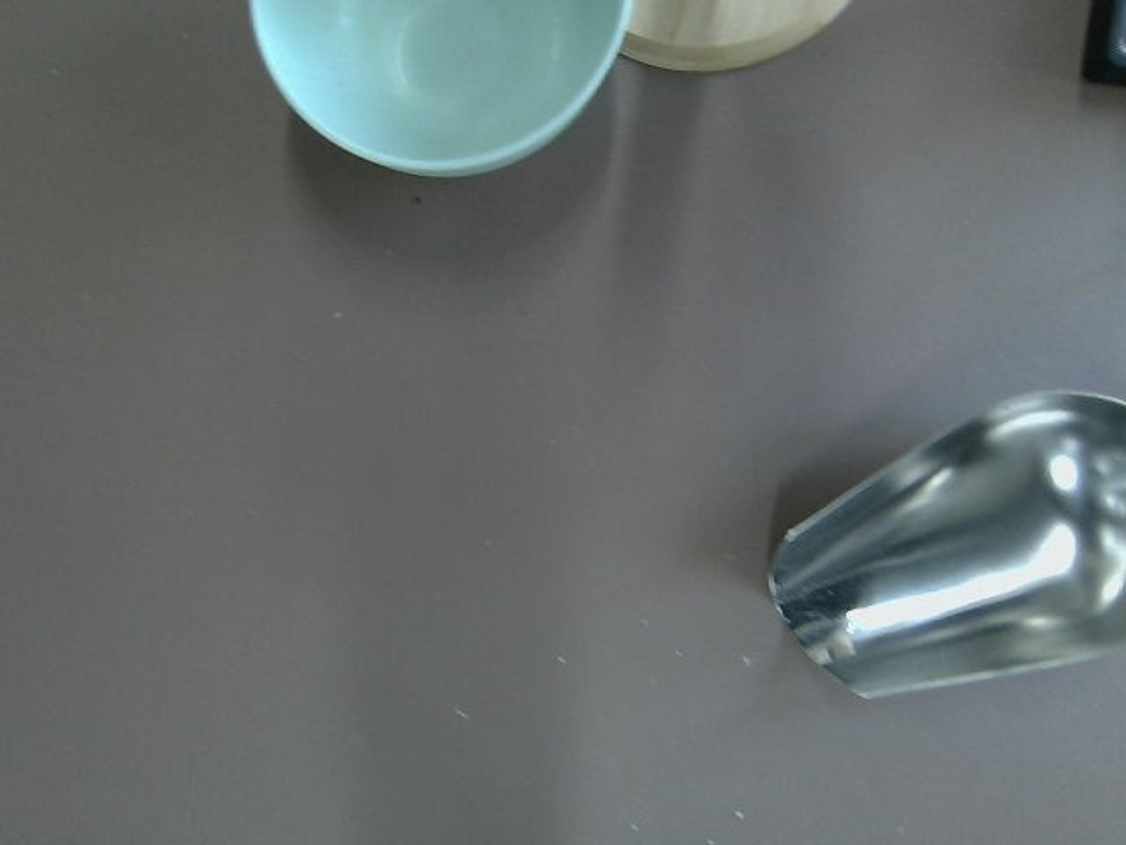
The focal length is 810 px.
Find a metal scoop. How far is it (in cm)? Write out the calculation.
Position in the image: (972, 564)
Edge pixels: (938, 439), (981, 679)
Size in the image = √((981 − 938)² + (679 − 439)²) = 244 px
True size ≈ 9.2 cm
Distance from the camera = focal length × true size / size in the image = 810 × 9.2 / 244 = 30.5 cm
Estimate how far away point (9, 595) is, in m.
0.347
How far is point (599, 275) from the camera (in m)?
0.334
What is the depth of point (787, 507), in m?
0.329
